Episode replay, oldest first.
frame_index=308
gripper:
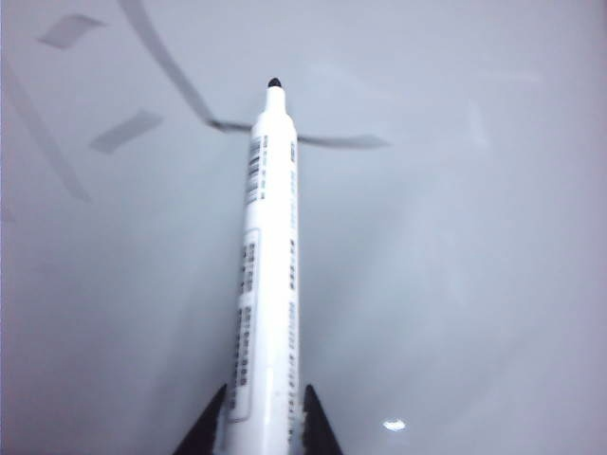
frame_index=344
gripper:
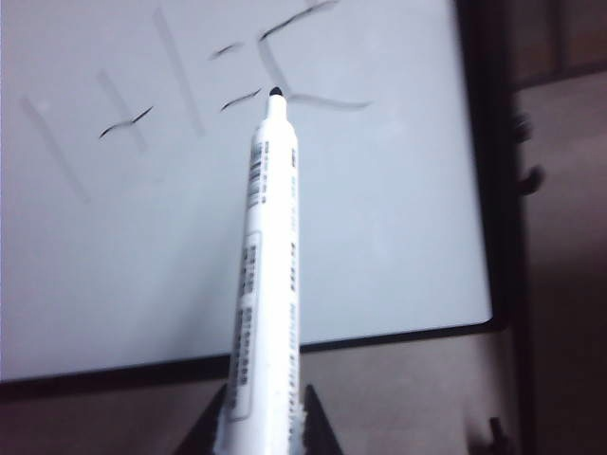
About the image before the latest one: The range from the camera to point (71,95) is 19 cm.
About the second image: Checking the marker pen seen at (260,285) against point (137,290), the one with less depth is the marker pen seen at (260,285).
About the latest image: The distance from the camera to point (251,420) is 8 cm.
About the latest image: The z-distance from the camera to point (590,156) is 196 cm.
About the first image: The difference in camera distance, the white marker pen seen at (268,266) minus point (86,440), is -20 cm.
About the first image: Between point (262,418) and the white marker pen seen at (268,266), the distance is 3 cm.
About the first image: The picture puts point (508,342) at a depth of 20 cm.
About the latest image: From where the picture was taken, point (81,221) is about 46 cm away.
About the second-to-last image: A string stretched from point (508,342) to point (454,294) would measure 4 cm.
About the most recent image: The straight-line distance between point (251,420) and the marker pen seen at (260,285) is 3 cm.
